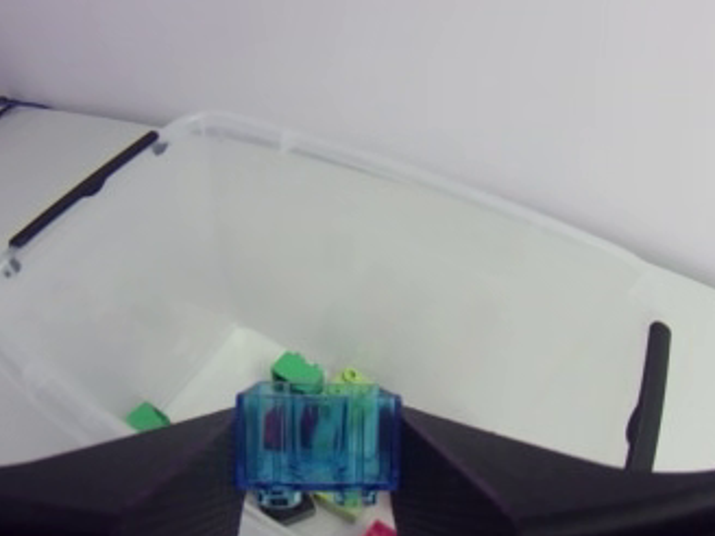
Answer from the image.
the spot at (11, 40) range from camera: 23 in
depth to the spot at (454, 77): 18 in
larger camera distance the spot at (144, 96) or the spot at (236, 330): The spot at (144, 96)
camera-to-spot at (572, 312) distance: 9 in
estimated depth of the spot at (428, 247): 10 in
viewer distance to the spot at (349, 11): 17 in
